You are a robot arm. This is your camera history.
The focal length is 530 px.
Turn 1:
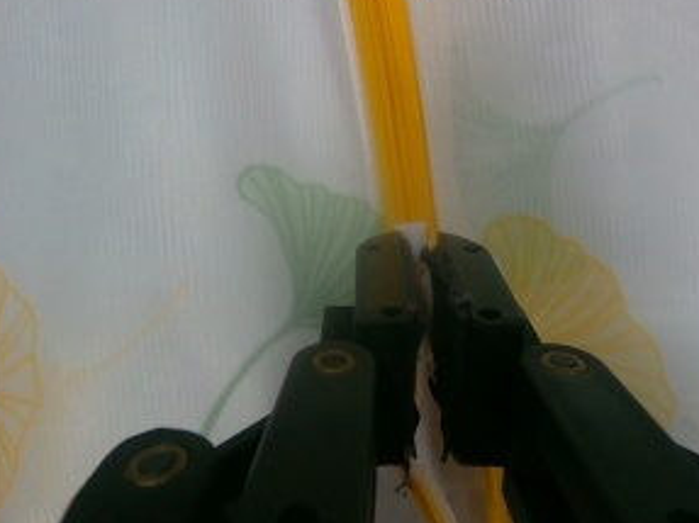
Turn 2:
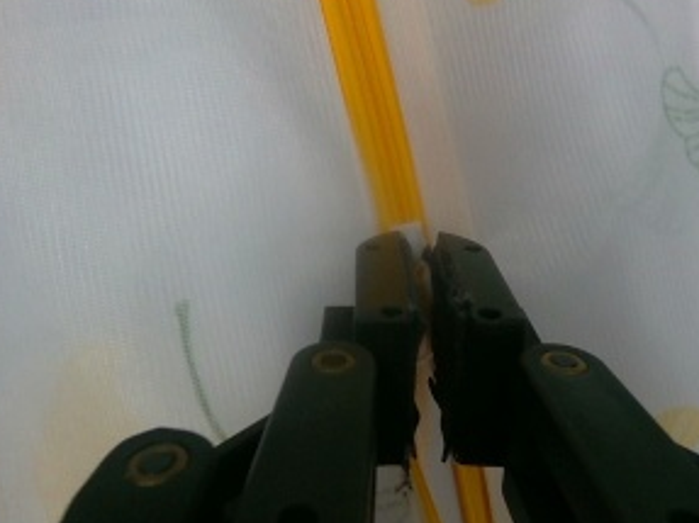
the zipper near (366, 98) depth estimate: 4.3 inches
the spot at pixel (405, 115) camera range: 4.4 inches
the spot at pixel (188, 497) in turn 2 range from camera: 2.1 inches
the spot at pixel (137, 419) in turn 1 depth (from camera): 4.3 inches
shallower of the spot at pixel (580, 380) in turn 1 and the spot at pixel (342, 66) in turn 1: the spot at pixel (580, 380) in turn 1
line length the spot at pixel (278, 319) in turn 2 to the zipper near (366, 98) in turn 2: 1.9 inches
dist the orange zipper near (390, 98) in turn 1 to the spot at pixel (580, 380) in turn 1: 2.9 inches
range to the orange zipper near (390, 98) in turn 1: 4.6 inches
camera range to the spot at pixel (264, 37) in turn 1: 4.7 inches
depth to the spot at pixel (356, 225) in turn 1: 4.7 inches
